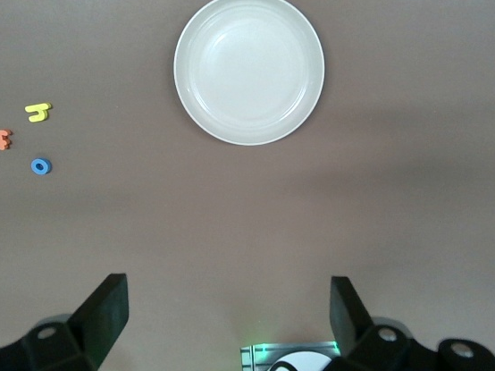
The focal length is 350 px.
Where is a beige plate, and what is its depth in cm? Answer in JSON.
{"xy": [248, 66], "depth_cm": 47.3}
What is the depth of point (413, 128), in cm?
50.4
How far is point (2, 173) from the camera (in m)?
0.526
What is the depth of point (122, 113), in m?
0.497
